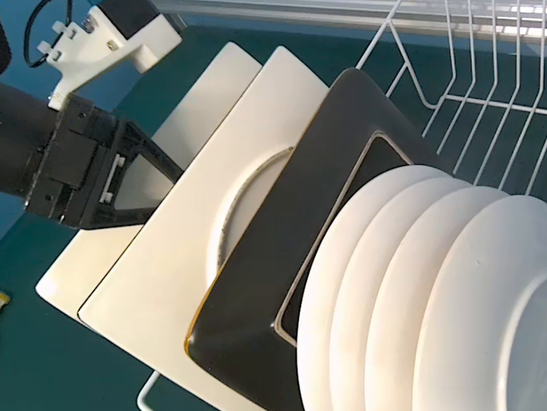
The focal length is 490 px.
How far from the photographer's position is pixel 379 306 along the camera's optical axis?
0.847 ft

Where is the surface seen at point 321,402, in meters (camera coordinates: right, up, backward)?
(0.029, -0.102, -0.277)

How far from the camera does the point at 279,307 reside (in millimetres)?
281

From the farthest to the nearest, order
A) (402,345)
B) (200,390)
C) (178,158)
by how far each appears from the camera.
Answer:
(178,158)
(200,390)
(402,345)

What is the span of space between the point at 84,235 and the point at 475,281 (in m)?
0.248

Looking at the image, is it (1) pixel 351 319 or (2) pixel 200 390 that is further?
(2) pixel 200 390

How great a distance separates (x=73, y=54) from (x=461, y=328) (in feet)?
0.898

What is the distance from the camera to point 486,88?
52.4 cm

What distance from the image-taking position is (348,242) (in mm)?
285

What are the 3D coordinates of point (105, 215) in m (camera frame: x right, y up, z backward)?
(-0.097, -0.005, -0.326)

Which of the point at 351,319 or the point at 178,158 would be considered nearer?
the point at 351,319

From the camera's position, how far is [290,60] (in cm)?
36.4

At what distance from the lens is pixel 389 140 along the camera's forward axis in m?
0.325

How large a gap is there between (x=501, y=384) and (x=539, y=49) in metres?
0.392

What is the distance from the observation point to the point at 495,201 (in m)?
0.281

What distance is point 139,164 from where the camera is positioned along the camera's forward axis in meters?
0.341

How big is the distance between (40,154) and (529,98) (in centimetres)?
44.8

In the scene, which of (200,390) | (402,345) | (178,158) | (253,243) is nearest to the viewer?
(402,345)

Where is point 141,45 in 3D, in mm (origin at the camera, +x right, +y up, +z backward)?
(-79, 95, -332)

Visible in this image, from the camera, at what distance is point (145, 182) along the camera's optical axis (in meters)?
0.345

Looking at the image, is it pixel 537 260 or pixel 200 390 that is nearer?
pixel 537 260

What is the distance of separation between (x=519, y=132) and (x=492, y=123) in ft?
0.106

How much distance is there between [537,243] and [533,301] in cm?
3.5
